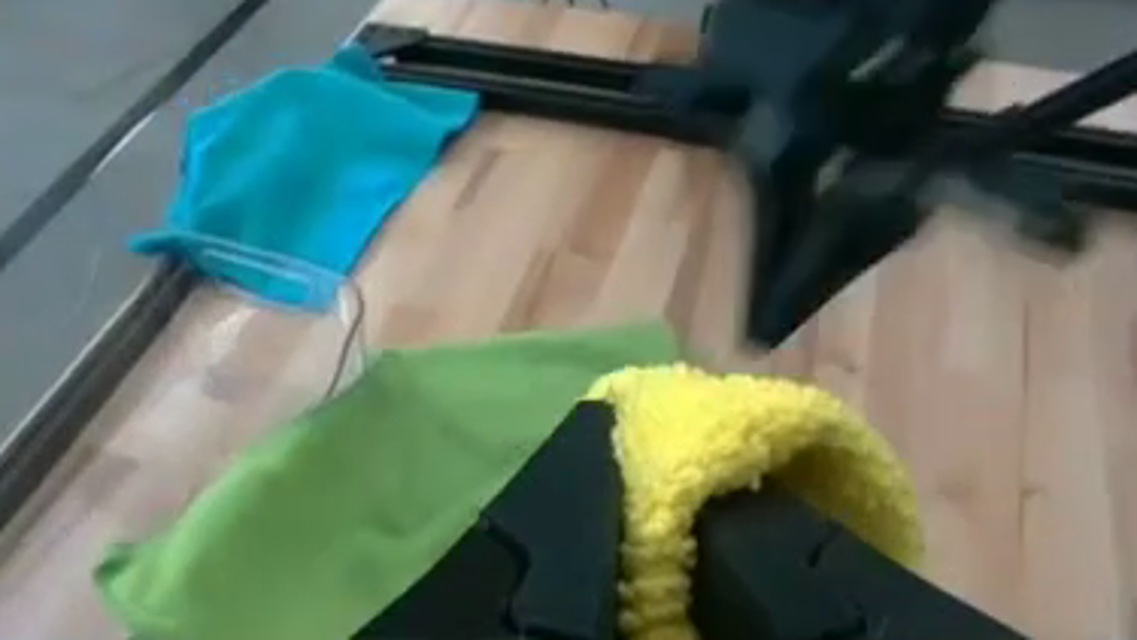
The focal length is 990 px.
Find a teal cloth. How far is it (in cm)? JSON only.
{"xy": [316, 147], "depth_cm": 75.3}
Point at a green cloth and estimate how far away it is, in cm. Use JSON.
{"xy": [356, 492], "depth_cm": 51.9}
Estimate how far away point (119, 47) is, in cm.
260.5
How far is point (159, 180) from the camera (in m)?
2.19
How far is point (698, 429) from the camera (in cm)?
9.1
